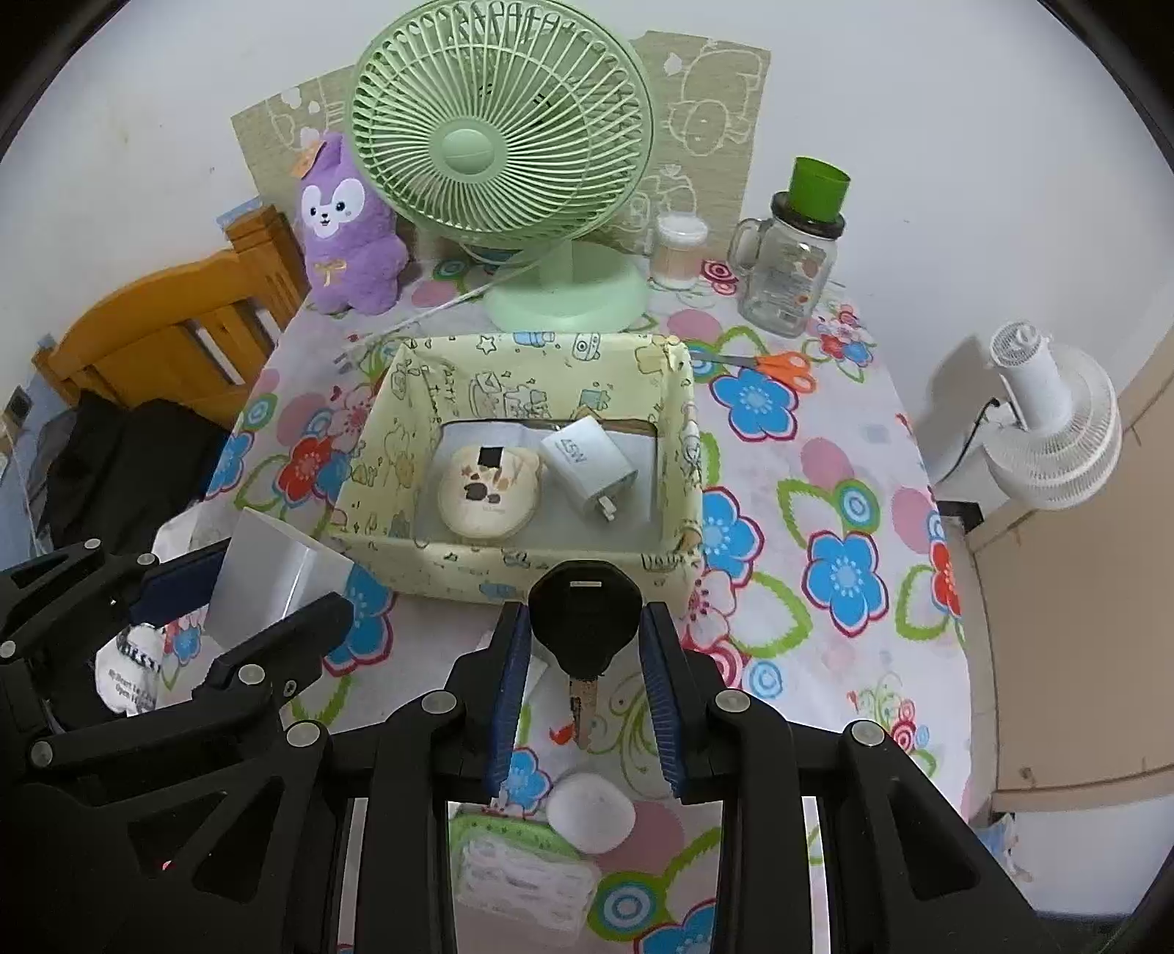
Input: For which would a laser rangefinder at the camera measure a shorter light flight time: the white charger or the black-headed metal key seen at 585,607?
Output: The black-headed metal key
Input: If this were one lens of a stereo pair, which would show the larger disparity between left and right images: the white charger or the black-headed metal key seen at 585,607?
Output: The black-headed metal key
